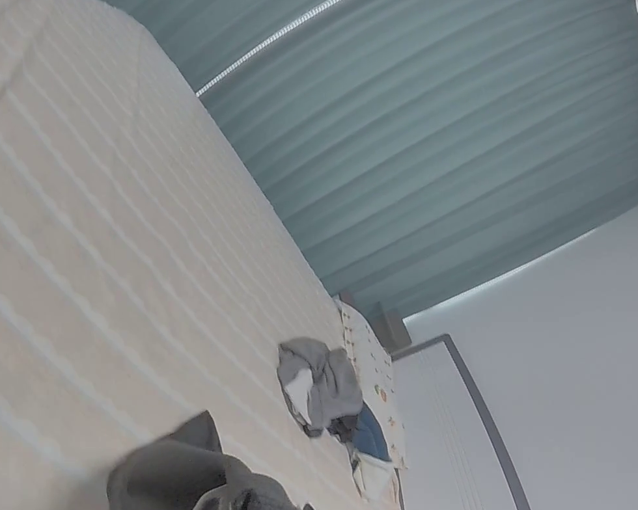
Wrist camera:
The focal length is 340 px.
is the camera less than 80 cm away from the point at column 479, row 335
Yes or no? No
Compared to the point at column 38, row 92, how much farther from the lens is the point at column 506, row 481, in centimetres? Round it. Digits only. 57
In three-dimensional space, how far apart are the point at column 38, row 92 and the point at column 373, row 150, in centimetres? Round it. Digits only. 151
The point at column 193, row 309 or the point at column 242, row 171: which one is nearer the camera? point at column 193, row 309
